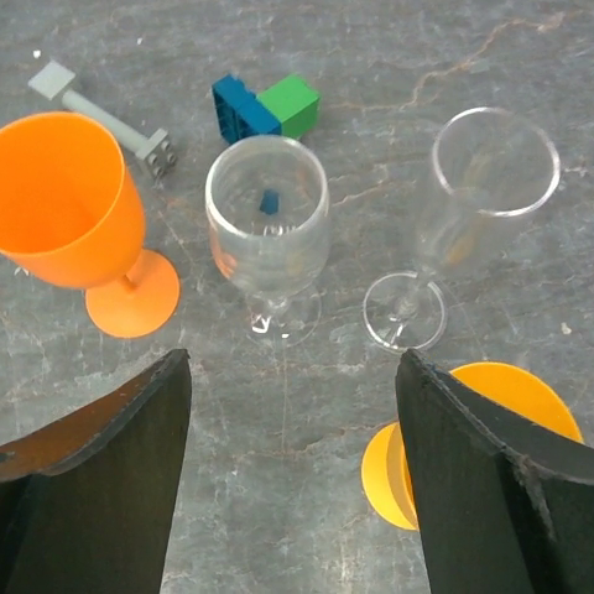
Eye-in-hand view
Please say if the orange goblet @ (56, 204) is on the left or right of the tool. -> left
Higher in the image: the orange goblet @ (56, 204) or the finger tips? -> the orange goblet @ (56, 204)
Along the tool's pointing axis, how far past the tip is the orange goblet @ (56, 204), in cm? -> 16.9
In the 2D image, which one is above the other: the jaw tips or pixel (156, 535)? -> the jaw tips
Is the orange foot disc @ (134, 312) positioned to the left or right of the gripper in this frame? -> left
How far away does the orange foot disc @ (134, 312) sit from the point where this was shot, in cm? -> 41.7
